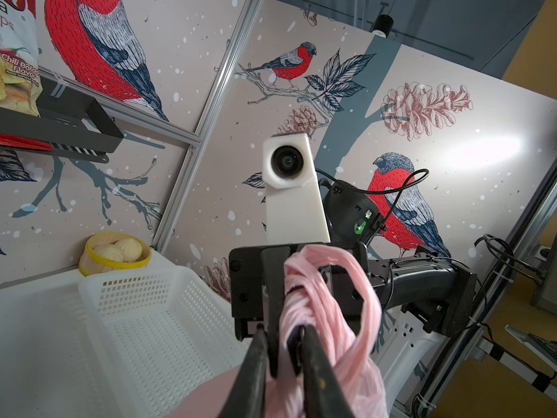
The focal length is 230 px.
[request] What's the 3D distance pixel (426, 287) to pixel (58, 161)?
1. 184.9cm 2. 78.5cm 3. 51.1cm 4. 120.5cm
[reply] 2
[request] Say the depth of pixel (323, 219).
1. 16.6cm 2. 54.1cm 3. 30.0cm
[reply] 1
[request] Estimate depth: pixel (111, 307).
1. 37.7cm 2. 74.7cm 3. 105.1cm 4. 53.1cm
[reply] 4
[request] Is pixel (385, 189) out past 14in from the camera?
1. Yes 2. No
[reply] 1
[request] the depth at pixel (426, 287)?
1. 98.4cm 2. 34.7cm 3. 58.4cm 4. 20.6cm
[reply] 2
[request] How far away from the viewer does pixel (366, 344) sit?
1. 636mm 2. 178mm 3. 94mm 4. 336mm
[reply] 3
